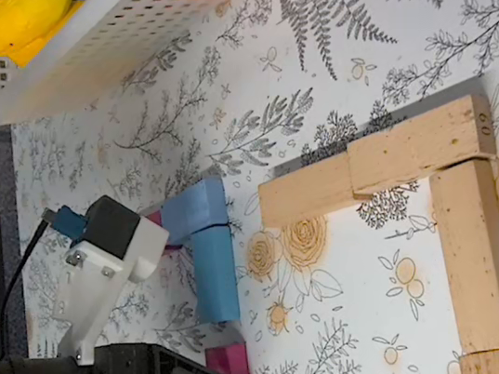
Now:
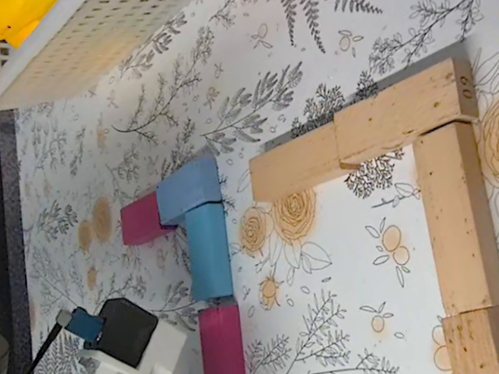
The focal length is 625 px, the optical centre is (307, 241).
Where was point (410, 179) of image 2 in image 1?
[425, 212]
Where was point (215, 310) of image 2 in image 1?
[221, 333]
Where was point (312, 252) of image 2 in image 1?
[323, 280]
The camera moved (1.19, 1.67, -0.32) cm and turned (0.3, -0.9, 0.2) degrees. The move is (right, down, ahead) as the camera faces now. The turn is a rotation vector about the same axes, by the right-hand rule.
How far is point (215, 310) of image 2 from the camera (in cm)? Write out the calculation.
Same point in image 1: (221, 333)
Lens distortion: small, but non-square pixels can throw off triangulation
Estimated depth ≈ 41.3 cm
